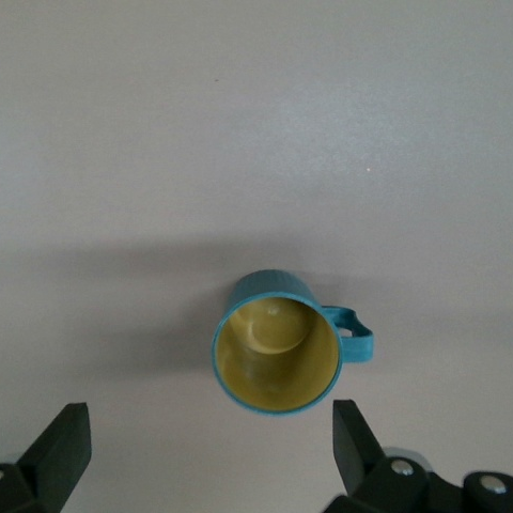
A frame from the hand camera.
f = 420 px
Prompt: If I exchange the positions of the handle near (x=358, y=346) and the cup near (x=280, y=346), which way does the handle near (x=358, y=346) travel in this photo, right or left?
Response: left

Prompt: Where, left or right, would the handle near (x=358, y=346) be in a top-bottom flipped copy of the picture?
Response: right

